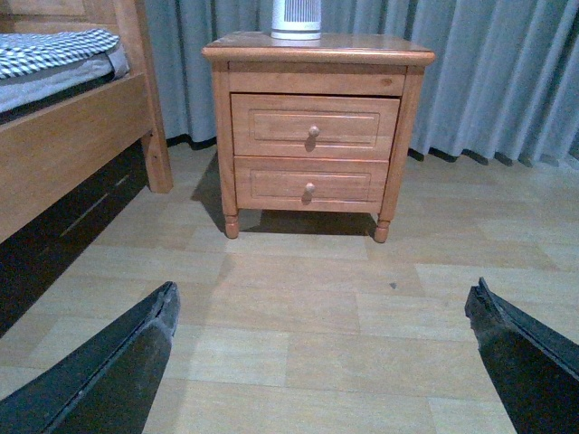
Query: How much is the width of the drawer at (274, 126) (cm)? A rough figure will do. Answer in a sentence.
Result: That'd be about 13 cm.
Query: What's the distance to the drawer at (274, 126) from the camera position (cm)? A rough figure will do. Tell me briefly.
Result: Roughly 80 cm from the viewpoint.
Query: How far apart, point to point, are the nightstand at (314, 115) and the drawer at (274, 126) (cm)? A rough figure will do. Tell me briefly.
Result: 9 cm or so.
Query: So how long's the drawer at (274, 126) (cm)? A rough figure will do. Tell me briefly.
Result: around 36 cm
